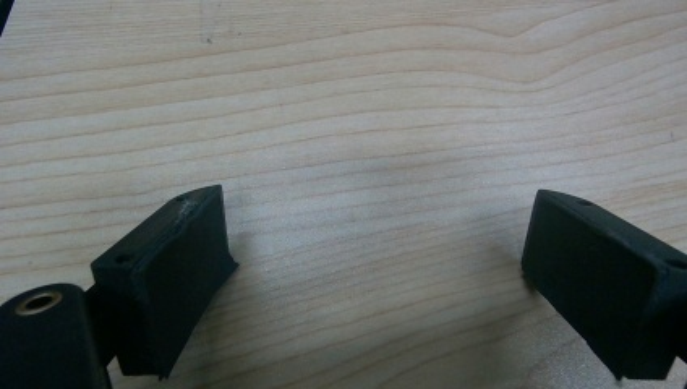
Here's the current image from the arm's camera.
Would the spot at (188, 299) be farther from the viewpoint than the bare wooden table at (365, 104)?
A: Yes
B: No
Answer: B
Would the spot at (235, 222) be farther from the viewpoint than the spot at (563, 91)?
A: Yes
B: No
Answer: B
Need depth of the spot at (138, 123) from the camera.
A: 23 centimetres
B: 12 centimetres
C: 45 centimetres
D: 88 centimetres
Answer: B
